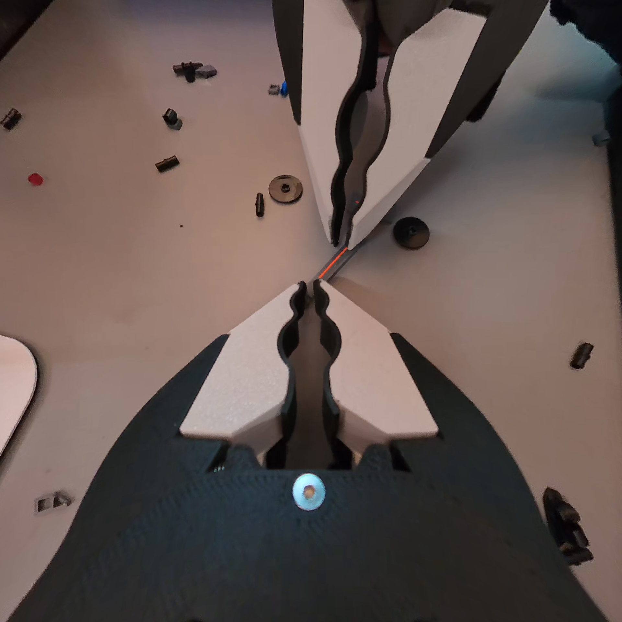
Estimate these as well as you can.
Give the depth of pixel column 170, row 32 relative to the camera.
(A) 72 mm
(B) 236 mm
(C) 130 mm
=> B
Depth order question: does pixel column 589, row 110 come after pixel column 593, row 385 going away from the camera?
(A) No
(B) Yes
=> B
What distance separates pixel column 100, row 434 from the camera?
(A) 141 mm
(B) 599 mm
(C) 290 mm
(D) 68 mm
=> A
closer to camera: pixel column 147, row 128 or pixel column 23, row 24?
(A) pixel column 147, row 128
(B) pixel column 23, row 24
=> A
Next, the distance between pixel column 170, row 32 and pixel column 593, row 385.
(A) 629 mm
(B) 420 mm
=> B
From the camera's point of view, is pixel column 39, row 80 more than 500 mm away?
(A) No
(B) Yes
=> A
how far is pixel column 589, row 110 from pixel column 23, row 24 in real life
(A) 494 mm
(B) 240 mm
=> A
